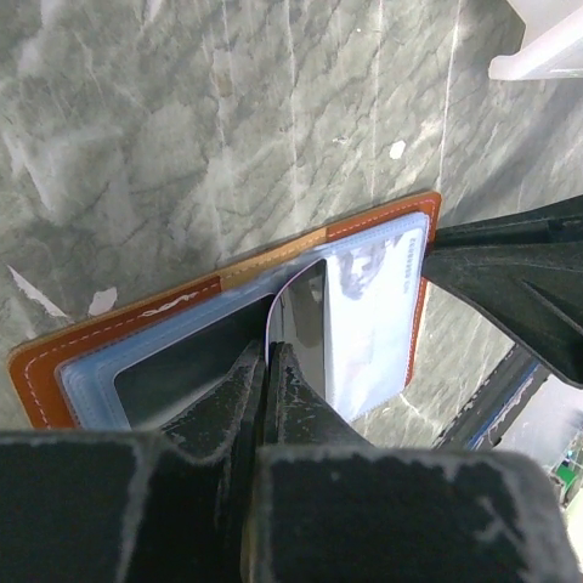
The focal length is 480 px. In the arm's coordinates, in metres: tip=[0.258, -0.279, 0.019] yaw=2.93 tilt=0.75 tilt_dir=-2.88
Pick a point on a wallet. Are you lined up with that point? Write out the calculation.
Wallet: pixel (337, 294)
Spot straight below the gripper: (267, 332)
Error right in the image ≈ 0.032 m
Error up in the image ≈ 0.002 m
Image right, in the arm's axes = (cos(yaw), sin(yaw)) = (cos(2.93), sin(2.93)) = (-0.978, 0.210)
Image up, in the arm's axes = (-sin(yaw), cos(yaw)) = (-0.210, -0.978)
Move = error right × image right + error up × image up = 0.032 × (-0.978, 0.210) + 0.002 × (-0.210, -0.978) = (-0.032, 0.005) m
Target = tip + move = (0.258, -0.279) + (-0.032, 0.005) = (0.226, -0.274) m
Length of the move = √((-0.032)² + 0.005²) = 0.032 m
Lined up (within 0.02 m)? 0.032 ≥ 0.02, so no
